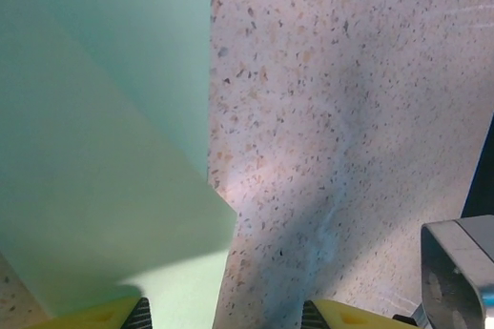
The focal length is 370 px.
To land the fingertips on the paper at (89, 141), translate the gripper 1 in left, 2 in up and 0 in forward.
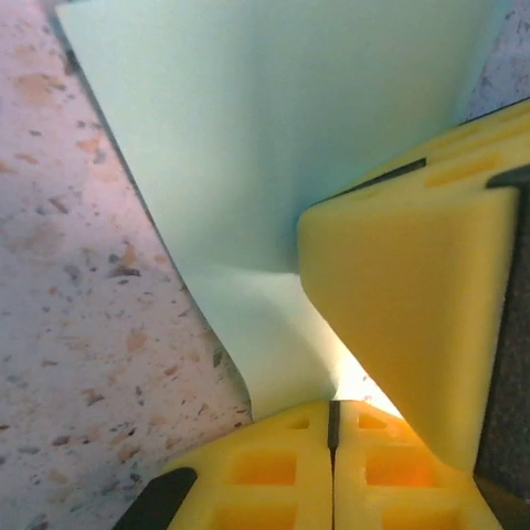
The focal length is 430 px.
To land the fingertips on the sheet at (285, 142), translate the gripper 0 in left, 2 in up and 0 in forward.
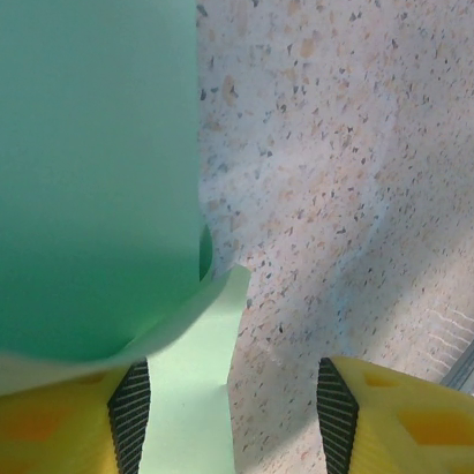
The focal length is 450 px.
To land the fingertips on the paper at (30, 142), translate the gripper 1 in left, 2 in up and 0 in back.
